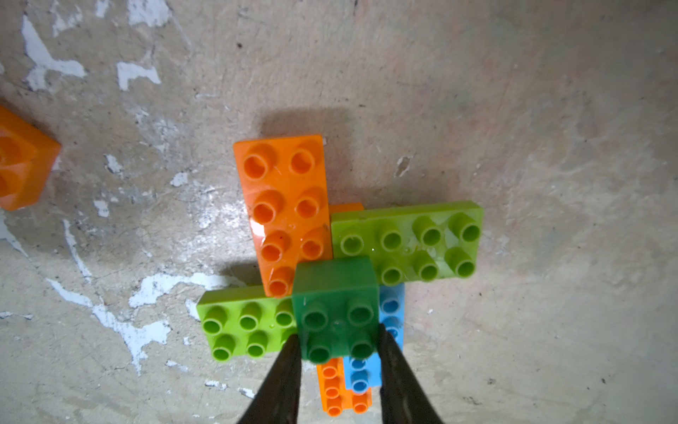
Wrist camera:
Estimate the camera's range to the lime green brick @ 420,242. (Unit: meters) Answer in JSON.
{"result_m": 0.097}
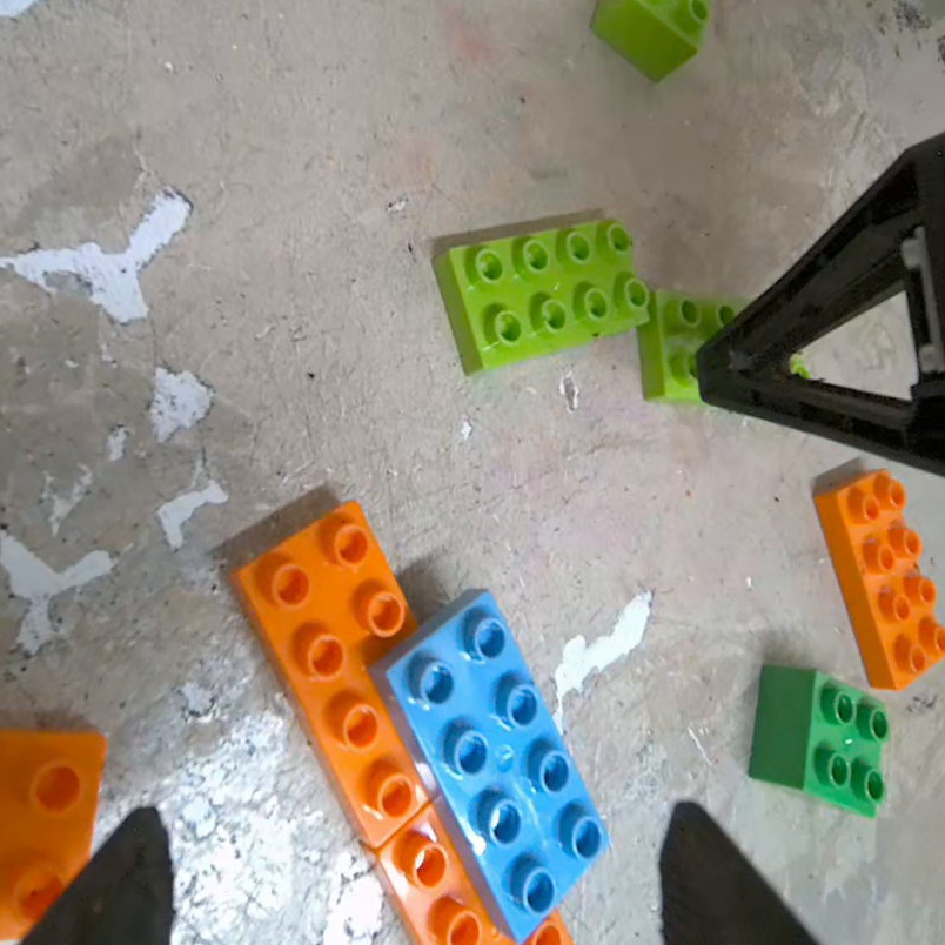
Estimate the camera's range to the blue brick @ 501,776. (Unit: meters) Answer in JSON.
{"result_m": 0.178}
